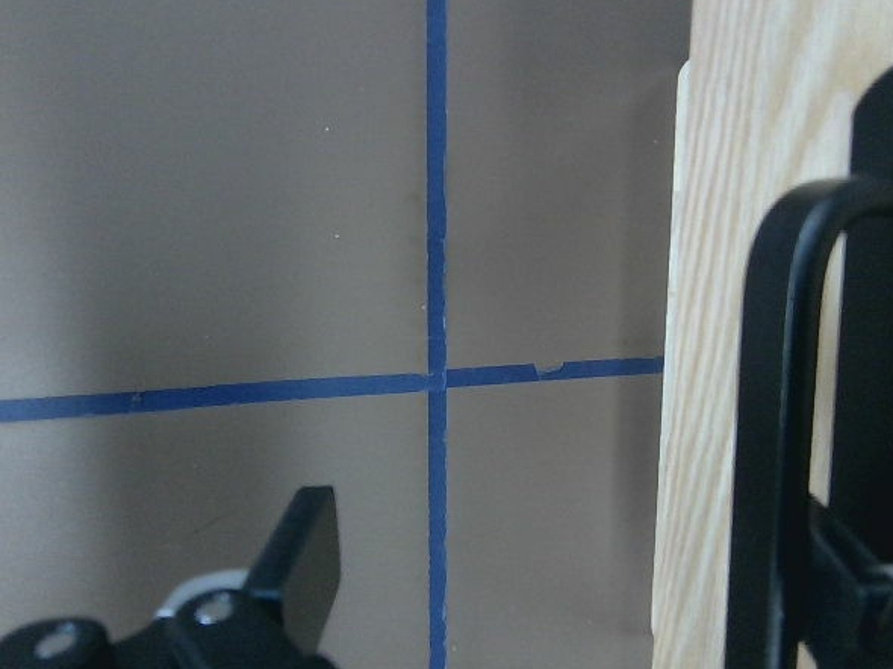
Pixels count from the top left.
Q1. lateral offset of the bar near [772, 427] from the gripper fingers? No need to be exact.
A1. 0.04 m to the right.

